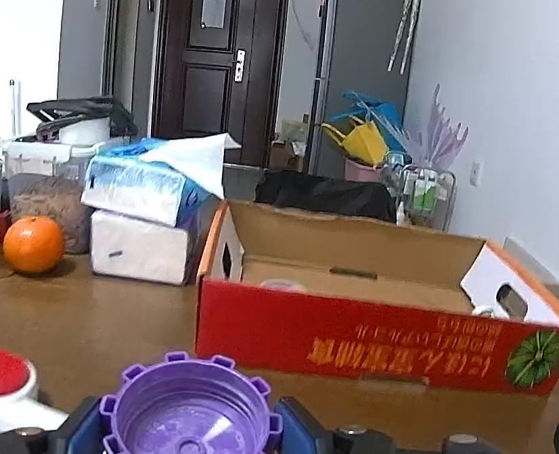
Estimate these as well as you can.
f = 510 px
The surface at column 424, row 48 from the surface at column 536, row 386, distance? 274 centimeters
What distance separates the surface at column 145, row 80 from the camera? 445 centimeters
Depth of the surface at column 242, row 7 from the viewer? 454 centimeters
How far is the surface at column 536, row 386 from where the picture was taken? 40 centimeters
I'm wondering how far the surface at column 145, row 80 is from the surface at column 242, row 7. 116 centimeters
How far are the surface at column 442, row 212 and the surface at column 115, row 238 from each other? 193 centimeters
